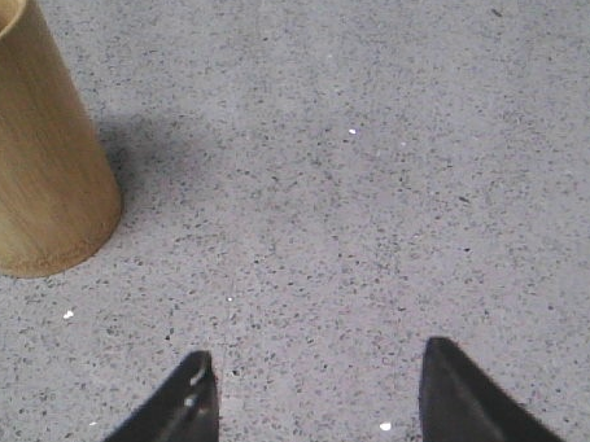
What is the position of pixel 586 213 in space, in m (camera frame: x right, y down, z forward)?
(0.153, -0.004, 0.332)

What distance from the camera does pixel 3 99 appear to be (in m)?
0.249

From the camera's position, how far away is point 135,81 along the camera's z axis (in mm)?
424

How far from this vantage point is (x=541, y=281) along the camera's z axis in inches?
12.15

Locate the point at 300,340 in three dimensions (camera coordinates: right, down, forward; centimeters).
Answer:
(0.2, 5.6, 29.8)

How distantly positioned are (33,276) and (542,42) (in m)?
0.344

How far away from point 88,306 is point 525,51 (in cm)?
31.2

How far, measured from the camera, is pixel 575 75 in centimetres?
39.9

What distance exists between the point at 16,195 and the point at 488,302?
0.720 feet

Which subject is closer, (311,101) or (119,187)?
(119,187)

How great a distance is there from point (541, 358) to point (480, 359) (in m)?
0.027

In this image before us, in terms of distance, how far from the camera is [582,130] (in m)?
0.370

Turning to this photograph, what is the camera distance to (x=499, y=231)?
0.329m

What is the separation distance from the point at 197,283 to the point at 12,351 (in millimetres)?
90

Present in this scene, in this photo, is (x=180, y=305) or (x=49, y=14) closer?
(x=180, y=305)

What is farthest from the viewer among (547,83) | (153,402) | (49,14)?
(49,14)

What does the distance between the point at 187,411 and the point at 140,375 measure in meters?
0.214

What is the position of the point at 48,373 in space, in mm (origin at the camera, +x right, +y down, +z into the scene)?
(-112, 70, 297)

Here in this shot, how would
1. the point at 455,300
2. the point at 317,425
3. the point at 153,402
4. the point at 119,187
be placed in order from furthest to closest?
the point at 119,187 > the point at 455,300 > the point at 317,425 > the point at 153,402

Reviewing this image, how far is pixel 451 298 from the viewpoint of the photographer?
1.005 ft

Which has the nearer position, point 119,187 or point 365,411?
point 365,411

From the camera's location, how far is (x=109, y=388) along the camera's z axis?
29.0 centimetres

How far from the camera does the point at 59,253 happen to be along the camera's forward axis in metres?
0.319
